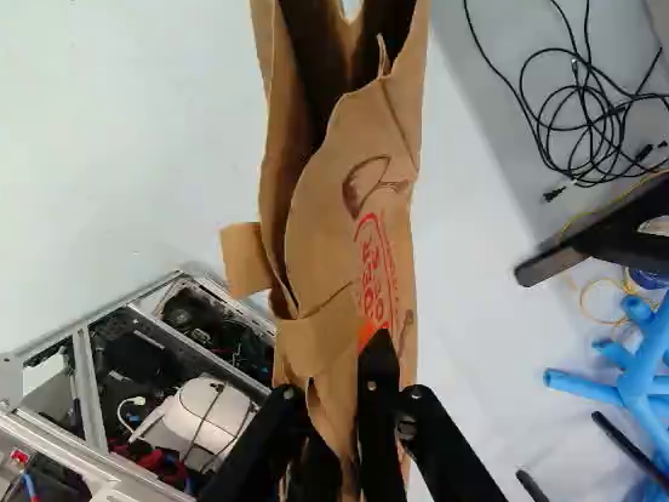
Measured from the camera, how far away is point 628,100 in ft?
2.438

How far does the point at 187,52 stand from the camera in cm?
72.9

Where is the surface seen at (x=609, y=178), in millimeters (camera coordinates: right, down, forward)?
(778, -206, 783)

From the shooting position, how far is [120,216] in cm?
80.0

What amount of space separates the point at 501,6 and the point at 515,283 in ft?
2.345

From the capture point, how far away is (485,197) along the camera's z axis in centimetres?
79.3

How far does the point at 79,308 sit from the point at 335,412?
103.6 cm

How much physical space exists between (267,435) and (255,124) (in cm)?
77.6

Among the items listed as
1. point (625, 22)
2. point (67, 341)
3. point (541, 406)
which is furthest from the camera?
point (541, 406)

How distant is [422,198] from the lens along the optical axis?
31.25 inches

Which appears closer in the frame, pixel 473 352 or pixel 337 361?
pixel 337 361

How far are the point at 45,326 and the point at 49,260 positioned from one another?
0.205m

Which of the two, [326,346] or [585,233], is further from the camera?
[585,233]

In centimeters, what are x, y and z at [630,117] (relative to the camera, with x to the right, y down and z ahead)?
(80.8, -36.8, 75.2)

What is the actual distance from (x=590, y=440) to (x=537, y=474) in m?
0.237

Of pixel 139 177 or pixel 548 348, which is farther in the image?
pixel 548 348

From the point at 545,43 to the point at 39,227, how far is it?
1393 mm

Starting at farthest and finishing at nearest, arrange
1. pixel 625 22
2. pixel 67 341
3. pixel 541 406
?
1. pixel 541 406
2. pixel 625 22
3. pixel 67 341

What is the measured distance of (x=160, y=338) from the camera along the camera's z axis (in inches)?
20.30

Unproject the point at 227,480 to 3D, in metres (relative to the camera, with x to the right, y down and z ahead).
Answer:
(-0.034, 0.073, 0.089)

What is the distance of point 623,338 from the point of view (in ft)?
2.886

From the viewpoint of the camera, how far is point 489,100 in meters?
0.748

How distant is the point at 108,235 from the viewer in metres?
0.808
